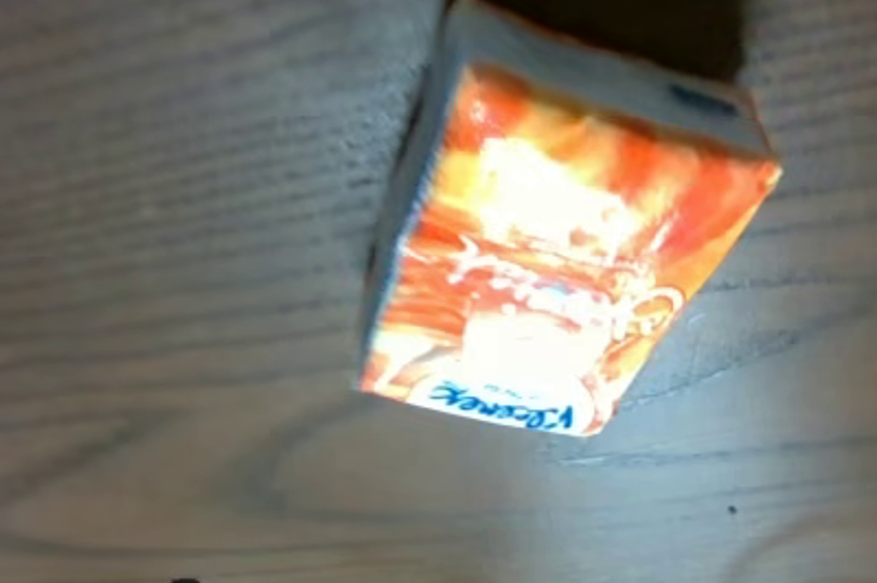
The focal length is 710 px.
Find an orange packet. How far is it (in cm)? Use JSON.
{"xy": [586, 169], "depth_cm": 10.2}
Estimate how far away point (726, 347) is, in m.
0.174
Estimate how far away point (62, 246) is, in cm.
14.7
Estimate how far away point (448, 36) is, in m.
0.109
